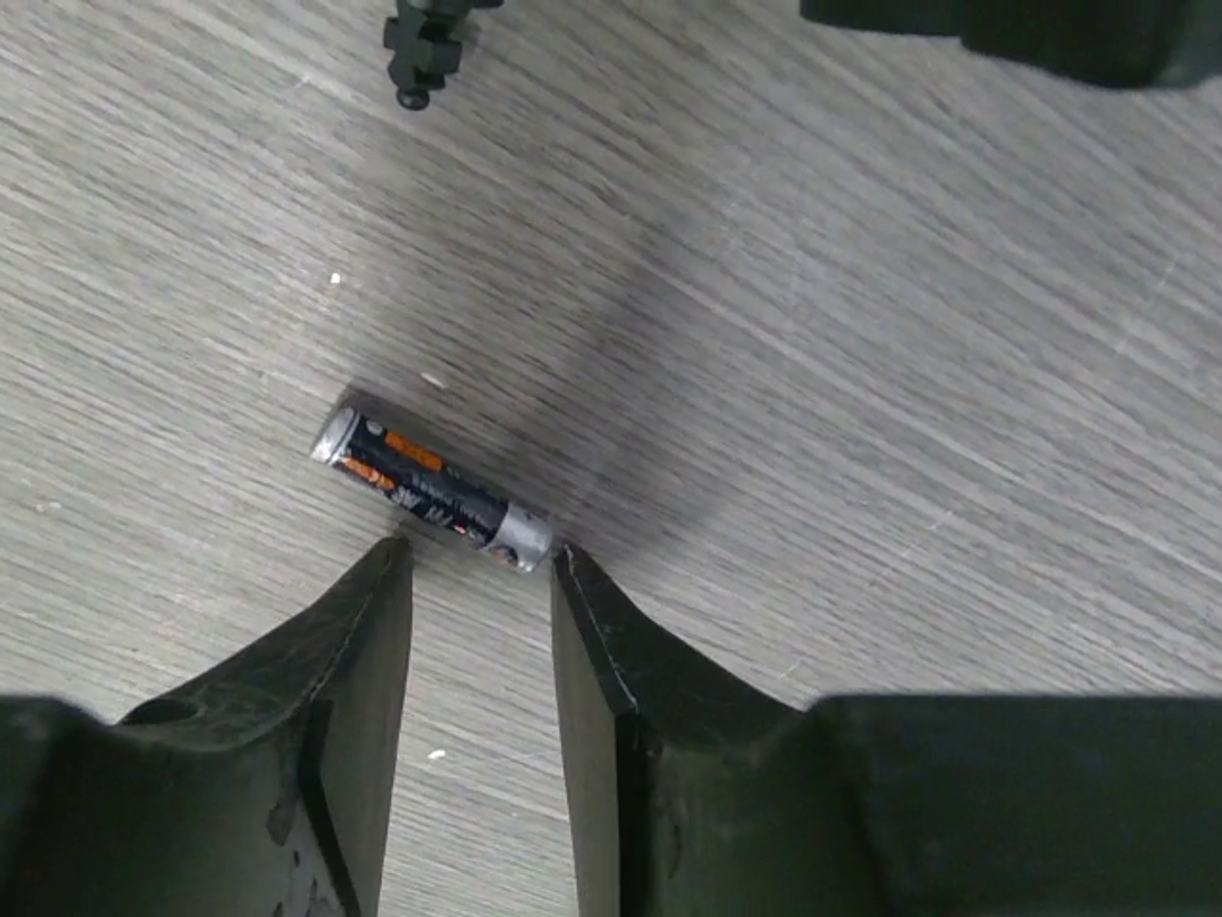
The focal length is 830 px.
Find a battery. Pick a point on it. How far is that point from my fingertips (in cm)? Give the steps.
Where the fingertips would meet: pixel (478, 555), depth ≈ 14.9 cm
Battery: pixel (403, 469), depth ≈ 13.6 cm
Forward = object depth - fingertip depth = 13.6 - 14.9 = -1.3 cm
Right of the fingertips ≈ -1.2 cm
Down from the fingertips ≈ -1.6 cm
Distance = √(forward² + right² + down²) = √((-1.3)² + (-1.2)² + (-1.6)²) = 2.4 cm
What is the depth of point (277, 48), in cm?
10.8
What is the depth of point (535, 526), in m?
0.145
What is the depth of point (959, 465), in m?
0.136
